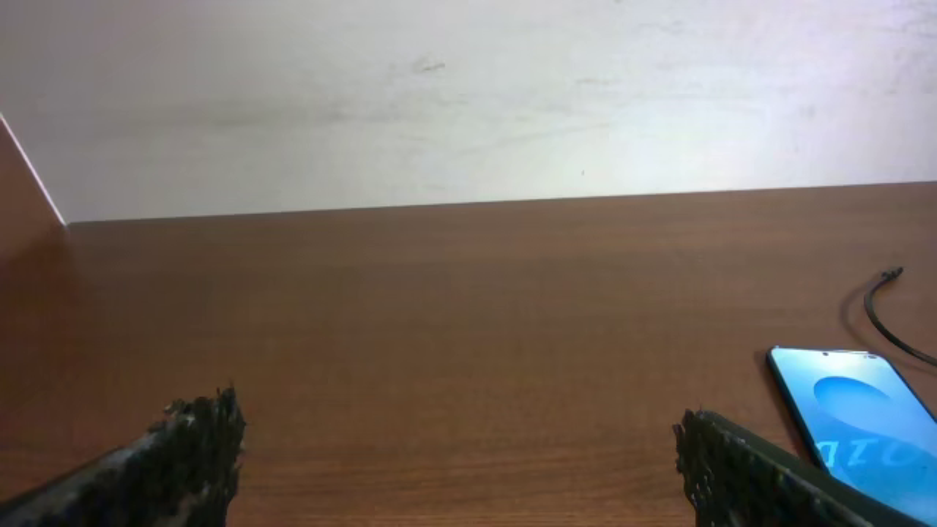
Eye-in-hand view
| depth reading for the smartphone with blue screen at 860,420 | 0.288 m |
